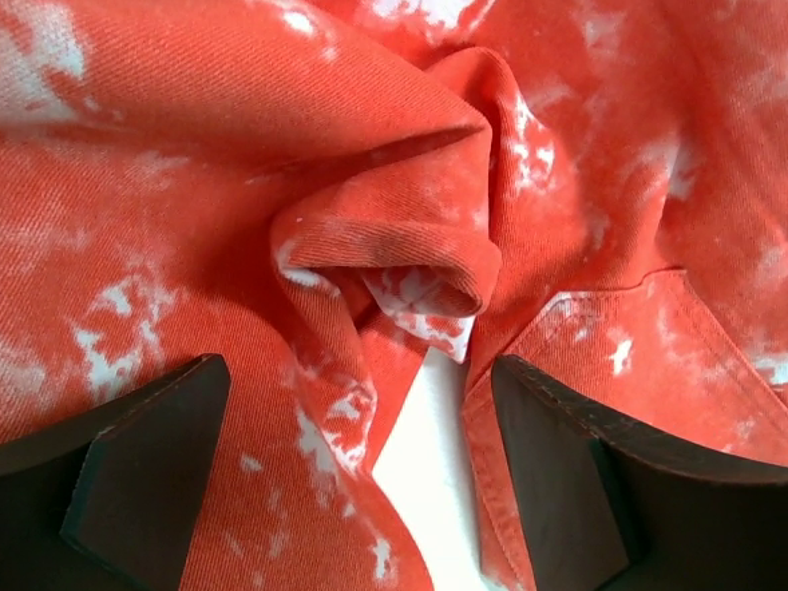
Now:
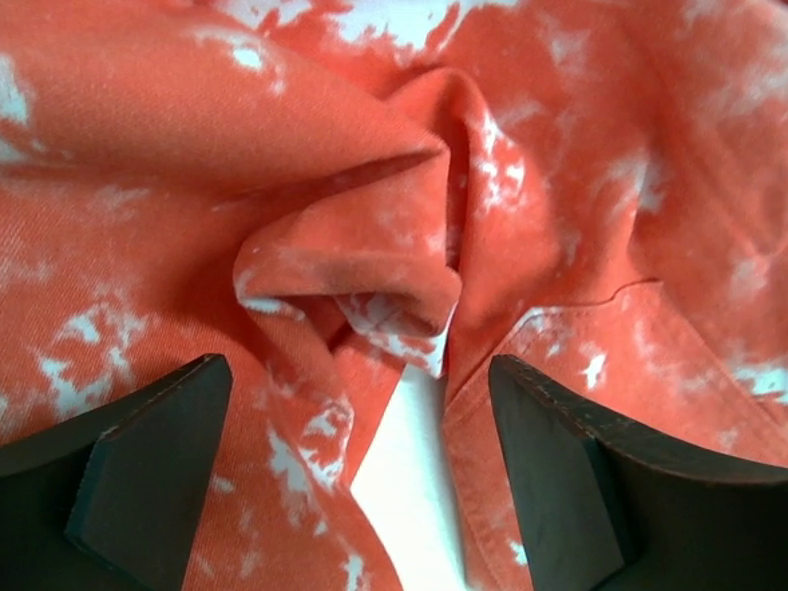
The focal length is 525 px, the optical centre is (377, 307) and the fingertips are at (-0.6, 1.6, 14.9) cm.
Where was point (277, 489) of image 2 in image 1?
[305, 468]
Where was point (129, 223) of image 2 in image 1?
[165, 193]
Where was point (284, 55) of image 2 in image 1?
[332, 22]
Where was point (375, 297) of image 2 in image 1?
[410, 274]
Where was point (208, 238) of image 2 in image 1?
[239, 212]
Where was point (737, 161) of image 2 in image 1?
[773, 145]
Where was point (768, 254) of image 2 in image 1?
out of view
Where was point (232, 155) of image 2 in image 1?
[281, 122]
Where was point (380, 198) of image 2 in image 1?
[425, 171]
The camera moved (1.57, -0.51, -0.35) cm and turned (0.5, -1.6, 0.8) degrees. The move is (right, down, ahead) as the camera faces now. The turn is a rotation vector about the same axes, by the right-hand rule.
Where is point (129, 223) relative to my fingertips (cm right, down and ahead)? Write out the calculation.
In image 1: (165, 193)
Lens distortion: small
With the camera's turn undone = (165, 193) rotated by (-0.5, 1.6, -0.8) degrees = (181, 202)
Shift in x = 181 - 129 = 52 px
Pixels from centre = 181 - 377 = -196 px
Depth = (focal length * move right - pixels from centre * move ahead) / shift = (525 * 1.57 - (-196) * (-0.35)) / 52 = (824.25 - 68.6) / 52 = 755.65 / 52 = 14.5 cm
Right of the camera = (x - centre x) * depth / focal length = (129 - 377) * 14.5 / 525 = -6.8 cm
Down from the camera = (y - centre y) * depth / focal length = (223 - 307) * 14.5 / 525 = -2.3 cm
From the fingertips = (right, down, depth) - fingertips = (-6.8, -2.3, 14.5) - (-0.6, 1.6, 14.9) = (-6.2, -3.9, -0.4) cm
Between the fingers? no
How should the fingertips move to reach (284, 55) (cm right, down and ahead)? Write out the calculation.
In image 1: (332, 22)
Lens distortion: small
With the camera's turn undone = (332, 22) rotated by (-0.5, 1.6, -0.8) degrees = (343, 29)
Shift in x = 343 - 284 = 59 px
Pixels from centre = 343 - 377 = -34 px
Depth = (focal length * move right - pixels from centre * move ahead) / shift = (525 * 1.57 - (-34) * (-0.35)) / 59 = (824.25 - 11.9) / 59 = 812.35 / 59 = 13.8 cm
Right of the camera = (x - centre x) * depth / focal length = (284 - 377) * 13.8 / 525 = -2.4 cm
Down from the camera = (y - centre y) * depth / focal length = (55 - 307) * 13.8 / 525 = -6.6 cm
From the fingertips = (right, down, depth) - fingertips = (-2.4, -6.6, 13.8) - (-0.6, 1.6, 14.9) = (-1.8, -8.2, -1.1) cm
Between the fingers? no
